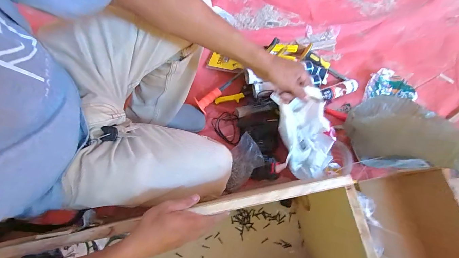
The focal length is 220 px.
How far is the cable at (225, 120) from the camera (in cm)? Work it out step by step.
Edge pixels: (228, 111), (228, 144)
Actual size ≈ 11.1 cm
Size in the image = 144 - 111 = 33 px
Distance from the camera = focal length * actual size / size in the image = 220 * 11.1 / 33 = 74.0 cm
